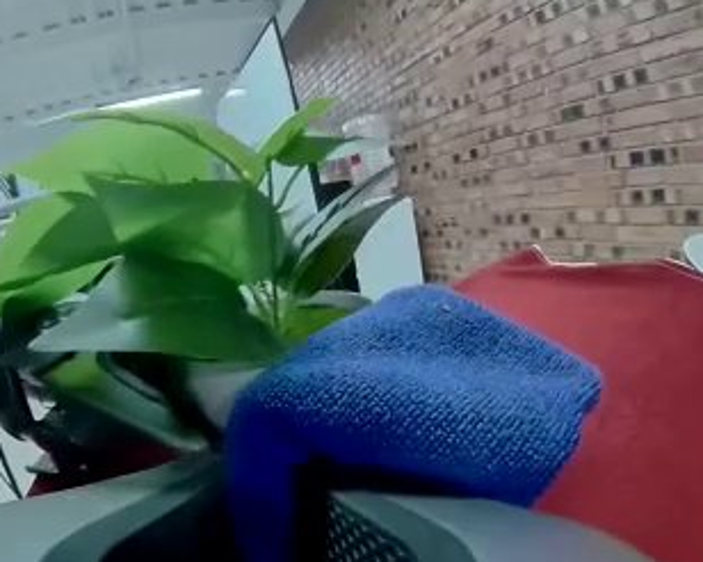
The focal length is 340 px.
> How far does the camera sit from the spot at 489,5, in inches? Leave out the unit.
51.5
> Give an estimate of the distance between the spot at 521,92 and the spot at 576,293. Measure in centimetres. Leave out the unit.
138.4
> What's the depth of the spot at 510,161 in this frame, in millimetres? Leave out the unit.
1531
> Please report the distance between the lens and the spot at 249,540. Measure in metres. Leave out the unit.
0.093
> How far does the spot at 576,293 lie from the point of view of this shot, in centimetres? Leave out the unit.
35.7
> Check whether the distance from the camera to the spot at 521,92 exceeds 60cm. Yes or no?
Yes
